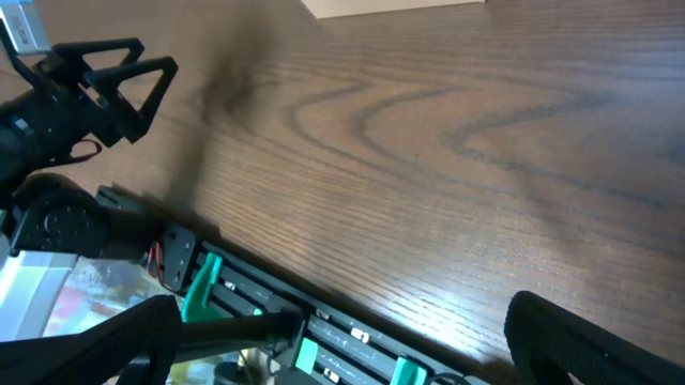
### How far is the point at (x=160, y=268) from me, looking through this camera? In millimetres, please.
about 405 millimetres

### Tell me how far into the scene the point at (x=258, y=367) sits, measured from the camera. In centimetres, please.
about 32.5 centimetres

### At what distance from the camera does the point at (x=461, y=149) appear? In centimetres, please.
about 28.1 centimetres

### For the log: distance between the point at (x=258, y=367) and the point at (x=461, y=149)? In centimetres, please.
about 26.9 centimetres

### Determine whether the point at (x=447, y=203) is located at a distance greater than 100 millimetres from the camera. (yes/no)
yes

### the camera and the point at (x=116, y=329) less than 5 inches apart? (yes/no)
yes

